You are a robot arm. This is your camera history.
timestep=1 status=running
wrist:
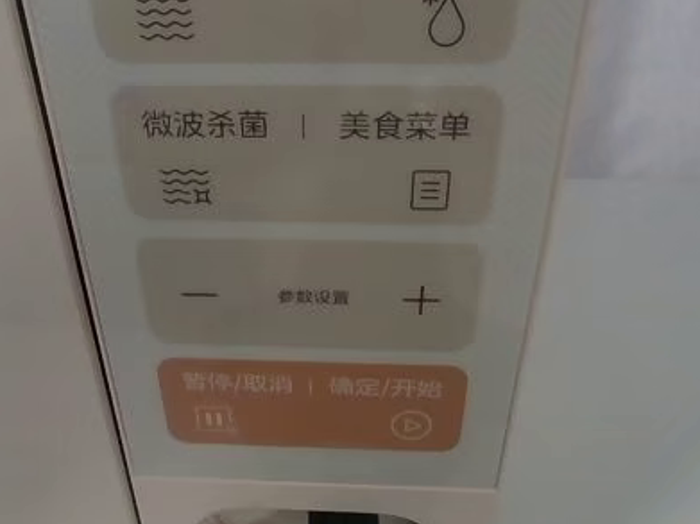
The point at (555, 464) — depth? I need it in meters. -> Somewhere near 0.238 metres.
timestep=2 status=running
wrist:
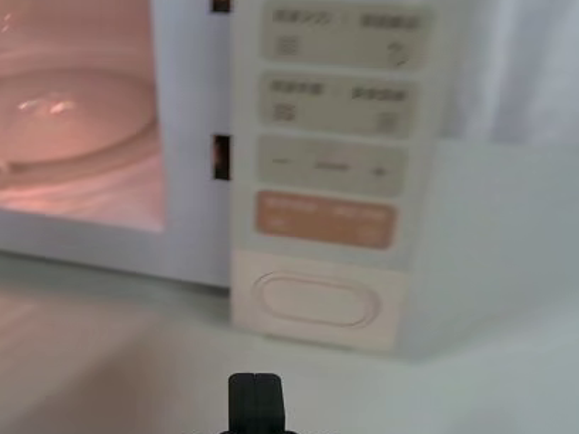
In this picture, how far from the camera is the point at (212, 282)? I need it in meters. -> That's 0.306 metres.
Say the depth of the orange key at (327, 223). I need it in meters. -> 0.241 metres or so.
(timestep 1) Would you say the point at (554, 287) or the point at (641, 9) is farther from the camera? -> The point at (641, 9) is further away.
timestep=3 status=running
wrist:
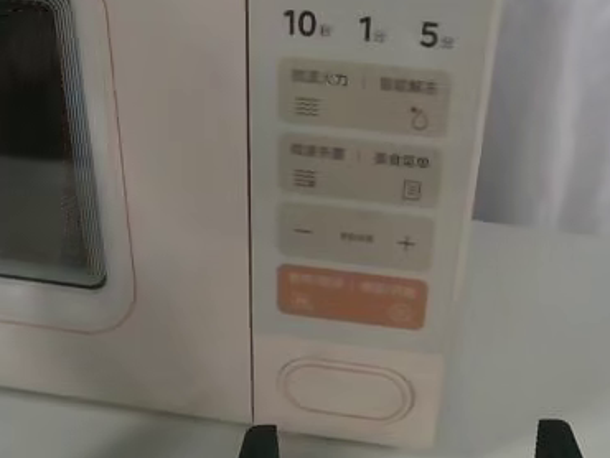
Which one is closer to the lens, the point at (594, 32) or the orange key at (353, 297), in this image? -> That's the orange key at (353, 297).
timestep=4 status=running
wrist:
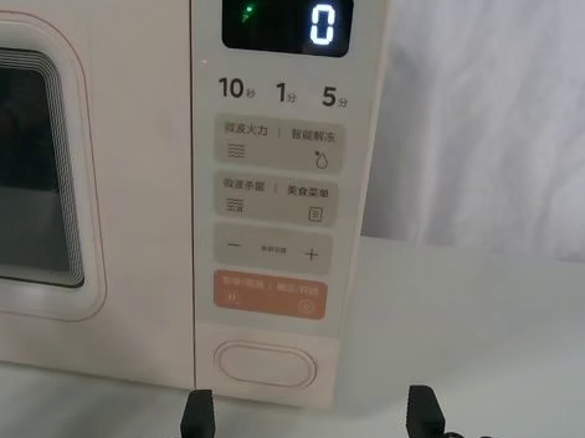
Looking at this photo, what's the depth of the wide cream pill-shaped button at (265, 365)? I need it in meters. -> 0.270 metres, roughly.
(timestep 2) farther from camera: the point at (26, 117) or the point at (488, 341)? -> That's the point at (26, 117).
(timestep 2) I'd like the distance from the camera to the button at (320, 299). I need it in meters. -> Around 0.267 metres.
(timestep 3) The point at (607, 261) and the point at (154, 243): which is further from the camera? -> The point at (607, 261).
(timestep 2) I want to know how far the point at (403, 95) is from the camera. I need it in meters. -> I'd estimate 0.206 metres.
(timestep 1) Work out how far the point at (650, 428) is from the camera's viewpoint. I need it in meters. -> Looks like 0.254 metres.
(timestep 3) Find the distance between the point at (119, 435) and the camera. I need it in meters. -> Somewhere near 0.307 metres.
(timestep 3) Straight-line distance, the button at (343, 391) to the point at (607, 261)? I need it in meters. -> I'd say 0.288 metres.
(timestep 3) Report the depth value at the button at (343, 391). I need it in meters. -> 0.274 metres from the camera.
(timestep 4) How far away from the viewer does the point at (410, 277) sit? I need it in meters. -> It's about 0.461 metres away.
